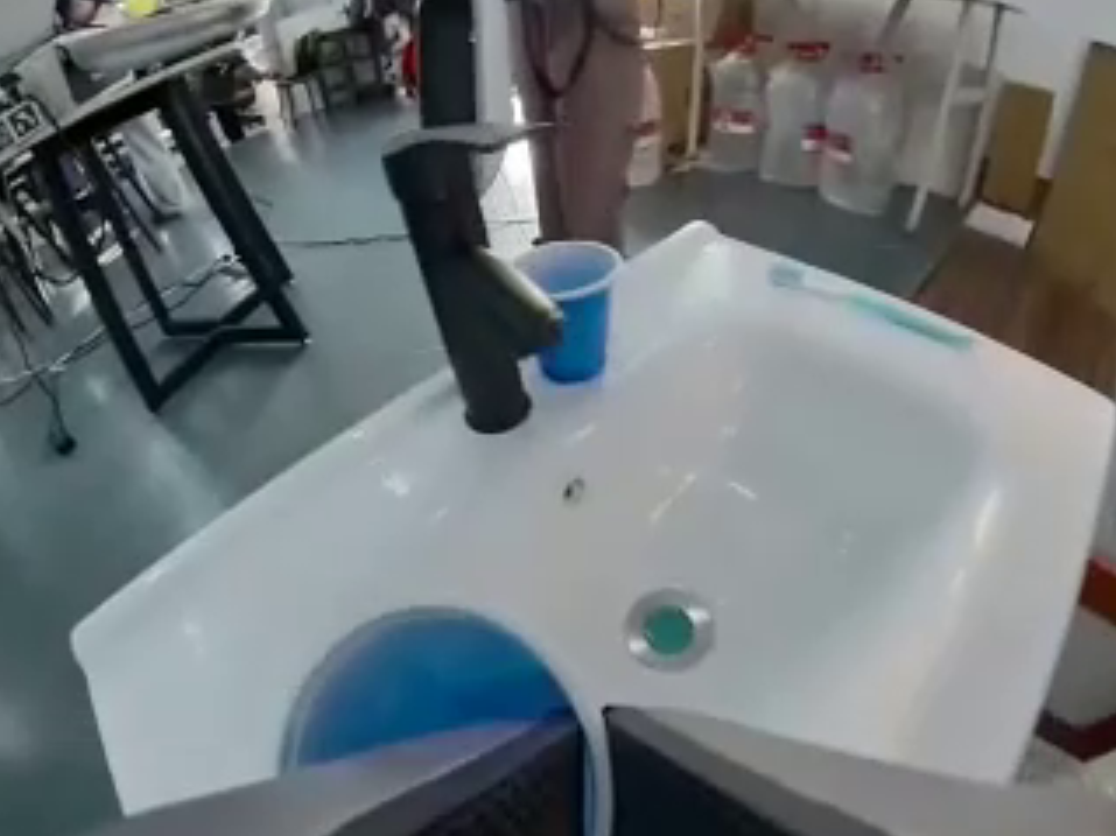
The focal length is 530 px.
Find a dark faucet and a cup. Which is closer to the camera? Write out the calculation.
Dark faucet: at (453, 232), depth ≈ 23.9 cm
Cup: at (571, 274), depth ≈ 33.8 cm
Depths: 23.9 < 33.8
Closer to the camera: dark faucet
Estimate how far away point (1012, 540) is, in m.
0.251
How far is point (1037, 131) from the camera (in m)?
1.427
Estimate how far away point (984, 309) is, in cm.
138.1
